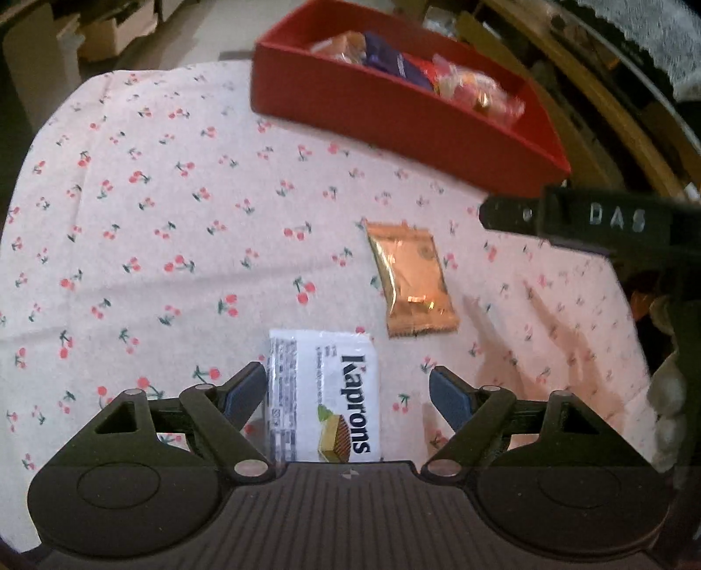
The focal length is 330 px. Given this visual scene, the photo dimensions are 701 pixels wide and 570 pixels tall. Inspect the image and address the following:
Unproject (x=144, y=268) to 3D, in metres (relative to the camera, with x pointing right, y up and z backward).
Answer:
(-0.124, 0.017, -0.172)

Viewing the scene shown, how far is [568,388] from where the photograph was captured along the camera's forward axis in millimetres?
226

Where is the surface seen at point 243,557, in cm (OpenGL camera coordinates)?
(-1.6, -4.0, -3.6)

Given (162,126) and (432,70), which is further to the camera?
(432,70)

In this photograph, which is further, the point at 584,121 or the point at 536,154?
the point at 584,121

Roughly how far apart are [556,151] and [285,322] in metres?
0.291

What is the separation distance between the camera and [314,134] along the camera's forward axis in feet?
0.820

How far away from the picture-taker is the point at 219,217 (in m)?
0.198

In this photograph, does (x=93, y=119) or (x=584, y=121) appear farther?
(x=584, y=121)

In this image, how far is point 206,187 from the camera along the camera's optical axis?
20.4 cm

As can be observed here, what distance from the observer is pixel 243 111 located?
0.792ft

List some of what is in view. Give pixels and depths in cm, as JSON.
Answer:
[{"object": "cherry-print tablecloth", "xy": [154, 219], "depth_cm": 18.5}, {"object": "red box", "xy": [394, 119], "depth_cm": 23.2}, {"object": "gold foil packet", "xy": [412, 285], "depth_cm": 20.8}]

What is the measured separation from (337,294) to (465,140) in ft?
0.544

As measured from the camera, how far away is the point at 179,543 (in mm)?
36

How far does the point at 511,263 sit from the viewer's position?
0.255m

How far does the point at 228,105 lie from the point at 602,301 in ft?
1.392

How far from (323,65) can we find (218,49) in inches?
33.85

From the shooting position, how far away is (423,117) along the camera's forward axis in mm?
224
